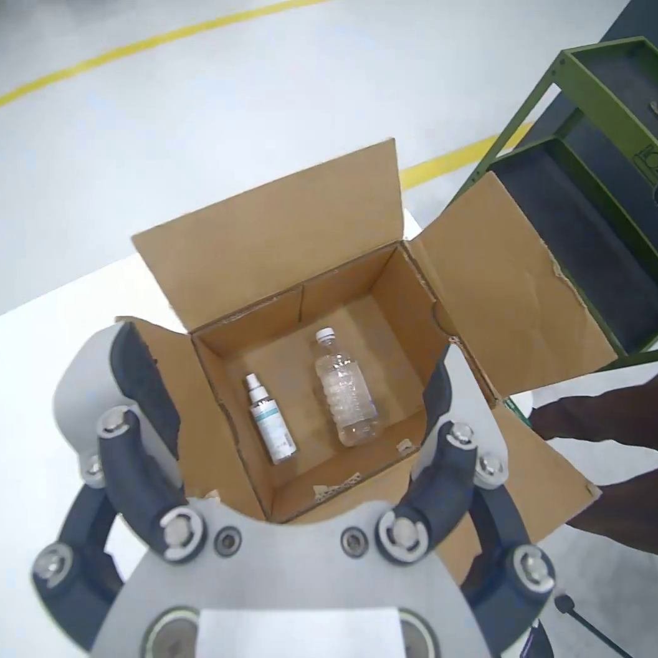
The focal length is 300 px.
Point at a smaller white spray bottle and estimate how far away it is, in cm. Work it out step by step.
Position in the image: (271, 418)
Edge pixels: (249, 374), (285, 458)
Apparent size = √((285 - 249)² + (458 - 374)²) = 91 px
Real size ≈ 13.7 cm
Distance from the camera = focal length × real size / apparent size = 300 × 13.7 / 91 = 45.2 cm
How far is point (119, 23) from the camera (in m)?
1.570
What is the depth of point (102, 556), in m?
0.073
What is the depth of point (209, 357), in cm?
38.8
